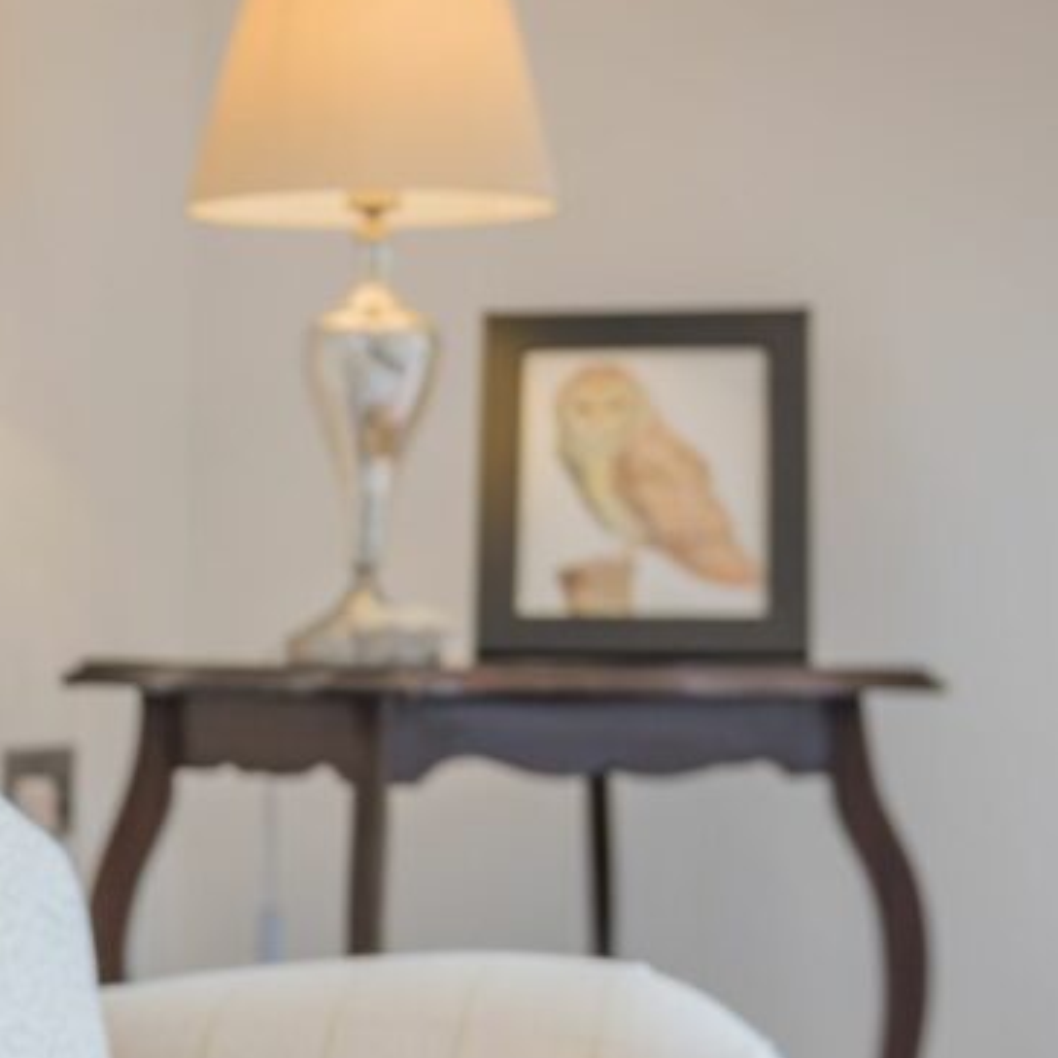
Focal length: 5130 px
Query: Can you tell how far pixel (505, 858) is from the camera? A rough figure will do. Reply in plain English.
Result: Pixel (505, 858) is at a depth of 4.7 meters.
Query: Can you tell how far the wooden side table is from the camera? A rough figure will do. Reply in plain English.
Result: From where the picture was taken, the wooden side table is about 3.9 meters away.
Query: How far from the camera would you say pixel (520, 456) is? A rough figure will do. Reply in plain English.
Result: Pixel (520, 456) lies at roughly 4.3 meters from the camera.
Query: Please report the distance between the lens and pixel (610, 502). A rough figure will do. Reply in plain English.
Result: Pixel (610, 502) sits 4.3 meters from the camera.
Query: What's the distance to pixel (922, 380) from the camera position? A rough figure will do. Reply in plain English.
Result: The photo places pixel (922, 380) at a depth of 4.4 meters.
